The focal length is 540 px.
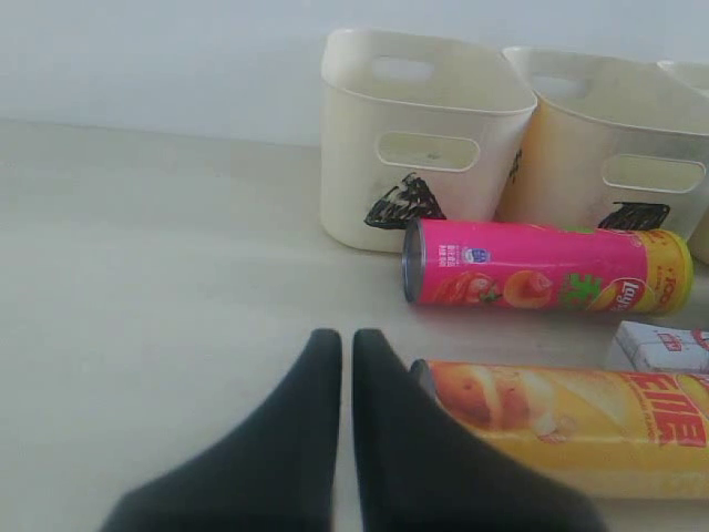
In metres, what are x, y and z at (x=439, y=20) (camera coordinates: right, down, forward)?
(0.095, -0.241, 0.602)

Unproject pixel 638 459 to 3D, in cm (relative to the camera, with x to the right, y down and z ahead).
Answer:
(14.1, 10.8, 27.2)

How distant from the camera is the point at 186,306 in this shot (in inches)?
15.82

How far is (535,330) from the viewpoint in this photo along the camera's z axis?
42.5cm

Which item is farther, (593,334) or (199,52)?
(199,52)

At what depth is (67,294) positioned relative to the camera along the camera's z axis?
39.8 centimetres

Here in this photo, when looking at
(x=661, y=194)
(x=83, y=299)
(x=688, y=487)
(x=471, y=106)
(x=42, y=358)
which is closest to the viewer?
(x=688, y=487)

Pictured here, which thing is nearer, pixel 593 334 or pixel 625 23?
pixel 593 334

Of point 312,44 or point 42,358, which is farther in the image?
point 312,44

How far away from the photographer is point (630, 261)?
0.41 metres

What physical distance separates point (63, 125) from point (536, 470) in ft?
2.04

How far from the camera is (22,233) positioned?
454 mm

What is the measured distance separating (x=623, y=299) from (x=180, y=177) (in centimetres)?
42.8

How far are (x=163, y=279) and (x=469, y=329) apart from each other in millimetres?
239

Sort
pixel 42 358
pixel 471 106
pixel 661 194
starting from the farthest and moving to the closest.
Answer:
pixel 471 106 → pixel 661 194 → pixel 42 358

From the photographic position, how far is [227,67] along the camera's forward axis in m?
0.62

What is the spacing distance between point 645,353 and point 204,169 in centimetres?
44.8

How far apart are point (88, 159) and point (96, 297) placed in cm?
24.0

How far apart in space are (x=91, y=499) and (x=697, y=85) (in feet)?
2.26

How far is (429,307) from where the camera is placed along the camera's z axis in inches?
17.07

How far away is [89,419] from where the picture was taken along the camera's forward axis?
1.027 feet

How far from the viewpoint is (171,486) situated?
0.190ft

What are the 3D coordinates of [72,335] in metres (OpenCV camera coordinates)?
(-0.186, 0.063, 0.366)
